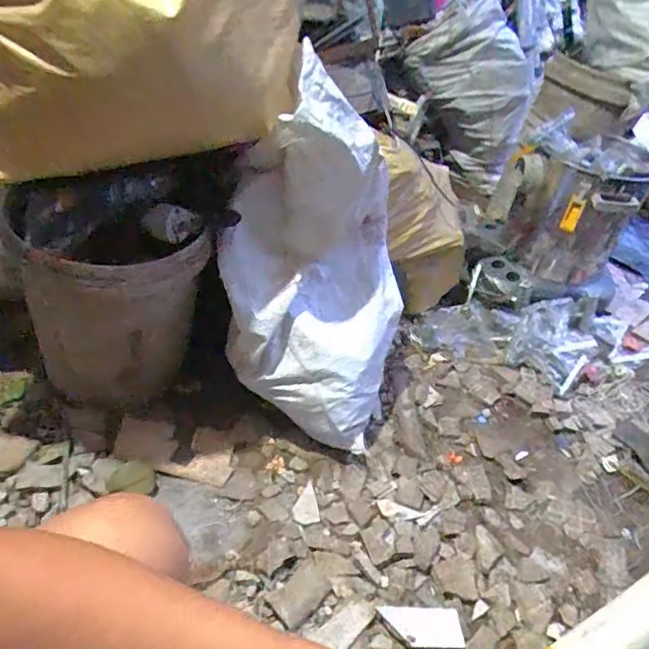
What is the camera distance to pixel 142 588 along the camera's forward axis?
28.9 centimetres

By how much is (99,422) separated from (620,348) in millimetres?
1191

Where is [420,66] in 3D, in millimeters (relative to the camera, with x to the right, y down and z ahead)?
(302, -812, 1635)

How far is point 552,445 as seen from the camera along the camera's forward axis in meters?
1.060

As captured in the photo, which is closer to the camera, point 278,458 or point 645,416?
point 278,458

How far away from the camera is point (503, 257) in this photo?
4.556 feet

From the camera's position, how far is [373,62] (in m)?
1.123

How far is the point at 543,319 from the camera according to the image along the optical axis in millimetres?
1269

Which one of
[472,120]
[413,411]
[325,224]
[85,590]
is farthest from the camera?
[472,120]

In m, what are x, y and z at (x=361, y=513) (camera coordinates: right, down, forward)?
(0.063, 0.323, 0.888)

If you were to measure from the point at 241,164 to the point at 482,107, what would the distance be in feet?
3.994

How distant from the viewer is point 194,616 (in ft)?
0.950

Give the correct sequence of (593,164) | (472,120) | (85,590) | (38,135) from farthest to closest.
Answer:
(472,120) > (593,164) > (38,135) > (85,590)

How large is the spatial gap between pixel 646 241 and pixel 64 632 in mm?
1967

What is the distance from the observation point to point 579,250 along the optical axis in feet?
4.367

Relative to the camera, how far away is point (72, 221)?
0.719m

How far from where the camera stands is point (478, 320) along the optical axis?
1.274 m

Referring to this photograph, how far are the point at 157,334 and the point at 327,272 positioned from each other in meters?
0.312

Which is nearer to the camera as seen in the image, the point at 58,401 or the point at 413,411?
the point at 58,401

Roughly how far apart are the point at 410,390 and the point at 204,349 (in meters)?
0.446

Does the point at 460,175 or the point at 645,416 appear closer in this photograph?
the point at 645,416

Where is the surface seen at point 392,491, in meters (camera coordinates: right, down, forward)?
(0.121, 0.298, 0.928)

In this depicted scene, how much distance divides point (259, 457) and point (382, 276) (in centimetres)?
40.5
